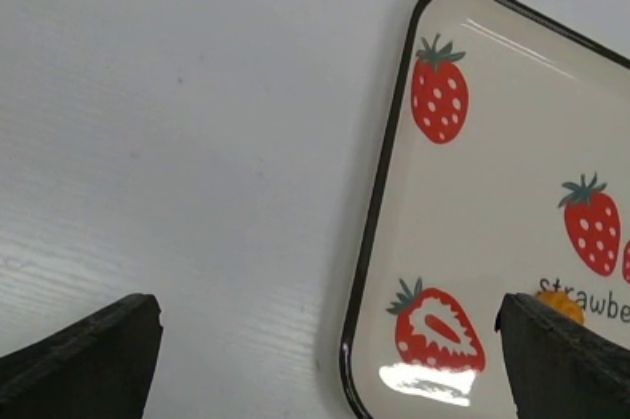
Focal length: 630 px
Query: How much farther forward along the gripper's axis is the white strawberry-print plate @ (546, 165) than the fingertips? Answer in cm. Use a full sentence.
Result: To be level with the white strawberry-print plate @ (546, 165), the gripper must still advance 19.3 cm.
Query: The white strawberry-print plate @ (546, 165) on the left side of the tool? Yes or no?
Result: No.
